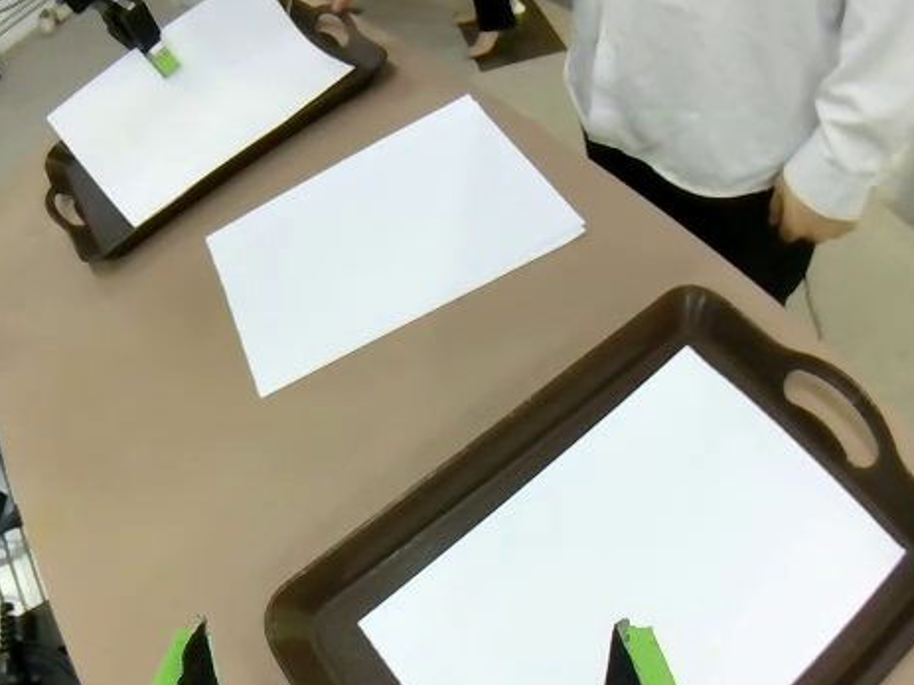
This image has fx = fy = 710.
<question>Tell me how long the sheet at column 437, row 210 is, end to end.</question>
<answer>11.8 inches</answer>
